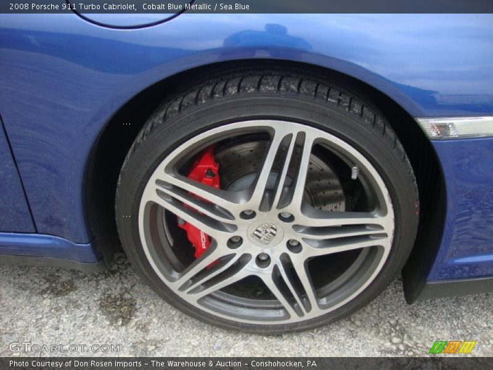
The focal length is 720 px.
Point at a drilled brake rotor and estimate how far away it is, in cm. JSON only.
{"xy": [251, 162], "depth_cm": 164.0}
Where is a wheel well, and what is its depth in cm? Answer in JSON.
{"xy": [169, 87], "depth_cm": 154.9}
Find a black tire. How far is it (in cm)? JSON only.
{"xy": [281, 106], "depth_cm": 141.5}
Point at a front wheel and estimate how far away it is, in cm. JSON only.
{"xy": [267, 201], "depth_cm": 153.2}
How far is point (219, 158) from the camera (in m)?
1.650
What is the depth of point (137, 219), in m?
1.551
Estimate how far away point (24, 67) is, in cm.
138.6
